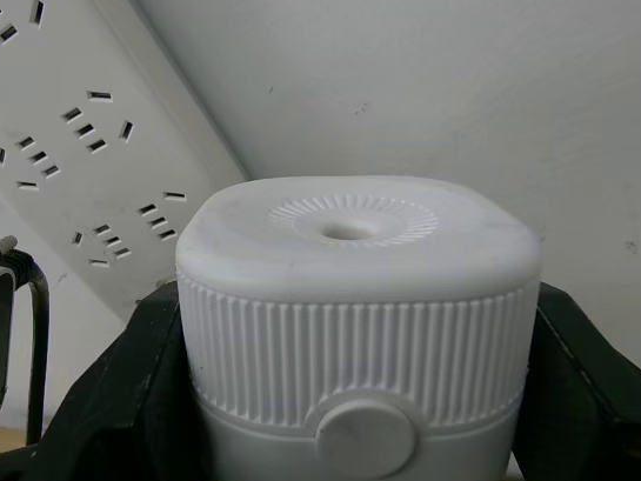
- the surface at <260, 209> or the surface at <117, 244> farther away: surface at <117, 244>
- lens-to-surface at <14, 53> distance (centimeters): 12.6
- the surface at <436, 47> camera depth (centimeters): 13.2
- the surface at <449, 379> depth from viewpoint (centimeters): 6.1
- camera depth of the surface at <338, 99> (centimeters): 14.7
- camera-to-surface at <61, 39> distance (centimeters): 12.3
